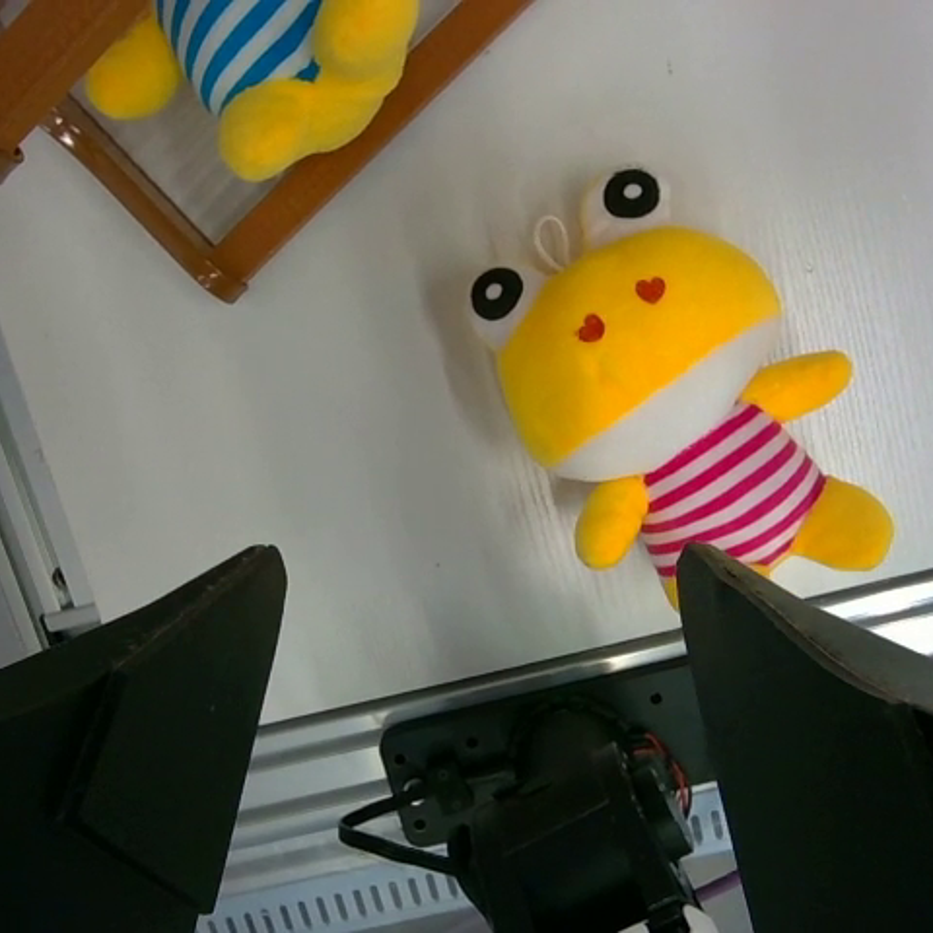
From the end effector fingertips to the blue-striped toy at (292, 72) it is 218 mm.
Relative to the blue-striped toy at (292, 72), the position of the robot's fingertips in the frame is lower.
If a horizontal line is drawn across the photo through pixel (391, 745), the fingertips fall above it.
